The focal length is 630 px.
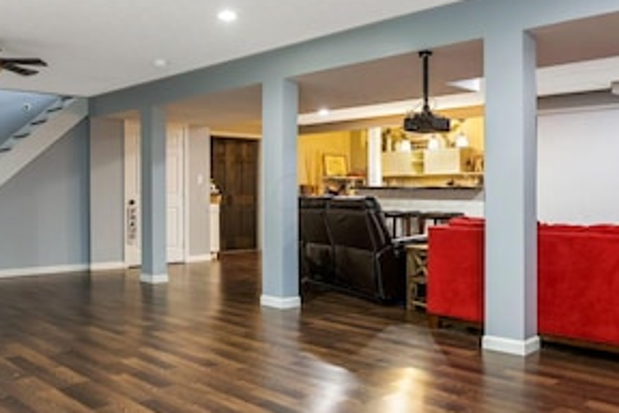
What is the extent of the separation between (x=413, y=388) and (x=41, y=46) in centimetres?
468

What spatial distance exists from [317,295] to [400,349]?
2.44 meters

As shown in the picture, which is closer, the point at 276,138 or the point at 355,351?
the point at 355,351

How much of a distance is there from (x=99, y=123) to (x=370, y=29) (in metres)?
5.69

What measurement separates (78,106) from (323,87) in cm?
430

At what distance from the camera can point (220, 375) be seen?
394 centimetres

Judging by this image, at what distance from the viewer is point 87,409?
11.0 ft

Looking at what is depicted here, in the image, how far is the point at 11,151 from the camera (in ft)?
28.4

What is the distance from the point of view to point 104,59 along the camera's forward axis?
260 inches

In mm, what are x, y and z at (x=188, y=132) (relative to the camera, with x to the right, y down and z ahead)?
(-1942, -1205, 10281)

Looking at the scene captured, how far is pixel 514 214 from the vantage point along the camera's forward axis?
430 cm

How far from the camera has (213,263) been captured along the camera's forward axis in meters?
10.1

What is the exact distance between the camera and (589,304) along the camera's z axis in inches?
167

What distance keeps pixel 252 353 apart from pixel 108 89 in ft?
17.6

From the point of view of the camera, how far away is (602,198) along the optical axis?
28.8 ft

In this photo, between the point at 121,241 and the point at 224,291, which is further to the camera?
the point at 121,241

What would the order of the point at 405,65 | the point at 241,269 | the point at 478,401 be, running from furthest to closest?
the point at 241,269
the point at 405,65
the point at 478,401

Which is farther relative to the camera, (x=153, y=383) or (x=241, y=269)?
(x=241, y=269)

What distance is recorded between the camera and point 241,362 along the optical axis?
4.22 meters

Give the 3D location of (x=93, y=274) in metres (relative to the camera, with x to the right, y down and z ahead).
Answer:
(-3.01, 0.94, 9.01)

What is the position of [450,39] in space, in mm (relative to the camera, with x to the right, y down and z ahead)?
(1046, -1234, 4623)

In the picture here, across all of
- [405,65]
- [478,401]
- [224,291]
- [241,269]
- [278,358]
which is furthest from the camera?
[241,269]

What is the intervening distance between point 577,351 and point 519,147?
4.87 feet
